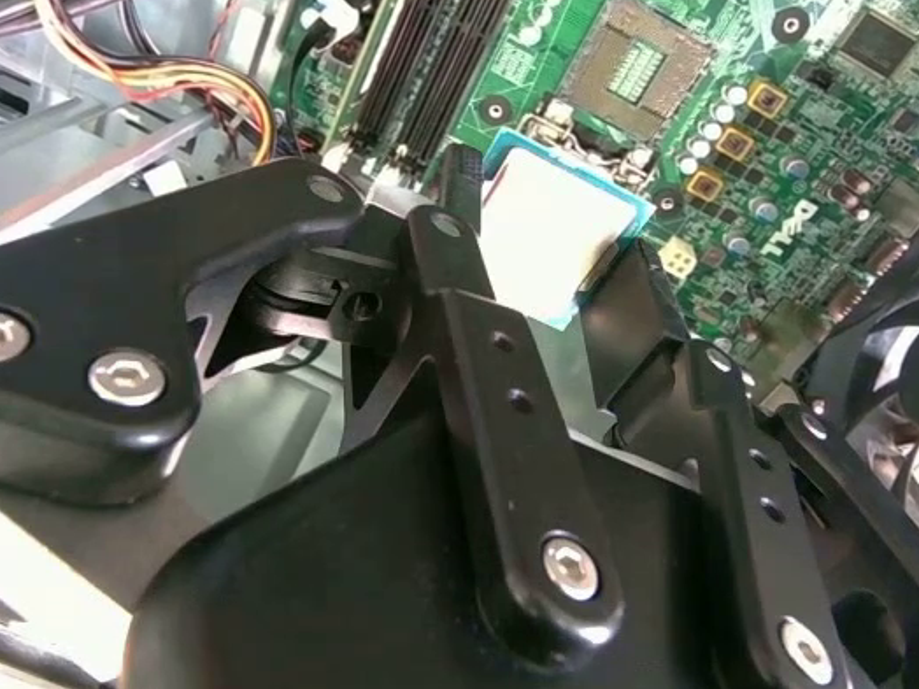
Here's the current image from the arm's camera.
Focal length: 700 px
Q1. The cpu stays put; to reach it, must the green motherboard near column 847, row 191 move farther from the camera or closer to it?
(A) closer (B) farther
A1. (A)

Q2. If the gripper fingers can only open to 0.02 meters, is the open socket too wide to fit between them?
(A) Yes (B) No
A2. (A)

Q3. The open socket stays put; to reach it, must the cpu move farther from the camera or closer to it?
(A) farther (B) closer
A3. (A)

